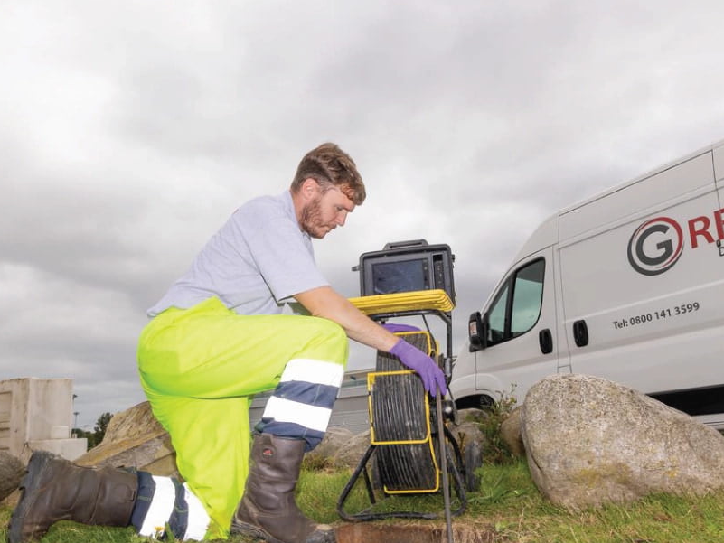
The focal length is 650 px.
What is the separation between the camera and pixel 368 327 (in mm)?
2856

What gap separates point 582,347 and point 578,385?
8.27 ft

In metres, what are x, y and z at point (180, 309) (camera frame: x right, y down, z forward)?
(-0.81, 0.17, 2.94)

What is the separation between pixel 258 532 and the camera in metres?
2.72

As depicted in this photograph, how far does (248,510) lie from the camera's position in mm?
2740

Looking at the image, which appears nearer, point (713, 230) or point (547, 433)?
point (547, 433)

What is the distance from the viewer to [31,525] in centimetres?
282

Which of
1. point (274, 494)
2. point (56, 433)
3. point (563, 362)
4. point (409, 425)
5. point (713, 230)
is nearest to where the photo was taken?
point (274, 494)

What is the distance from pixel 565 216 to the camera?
259 inches

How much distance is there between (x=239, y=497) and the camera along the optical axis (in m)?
2.96

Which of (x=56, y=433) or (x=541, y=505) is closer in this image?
(x=541, y=505)

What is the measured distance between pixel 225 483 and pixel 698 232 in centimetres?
435

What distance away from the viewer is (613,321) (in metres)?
5.92

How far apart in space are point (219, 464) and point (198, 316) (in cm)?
68

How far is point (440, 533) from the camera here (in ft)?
10.9

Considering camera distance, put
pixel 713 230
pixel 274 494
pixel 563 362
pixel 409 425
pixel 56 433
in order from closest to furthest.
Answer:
1. pixel 274 494
2. pixel 409 425
3. pixel 713 230
4. pixel 563 362
5. pixel 56 433

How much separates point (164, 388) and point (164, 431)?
366 centimetres

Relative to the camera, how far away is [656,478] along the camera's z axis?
3528 millimetres

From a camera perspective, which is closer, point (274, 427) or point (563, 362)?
point (274, 427)

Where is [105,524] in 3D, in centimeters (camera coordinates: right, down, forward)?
(-113, 112, 289)

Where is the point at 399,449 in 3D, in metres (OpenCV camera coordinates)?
(0.20, 0.94, 3.46)

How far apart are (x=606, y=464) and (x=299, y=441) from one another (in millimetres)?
1824

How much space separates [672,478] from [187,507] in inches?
99.8
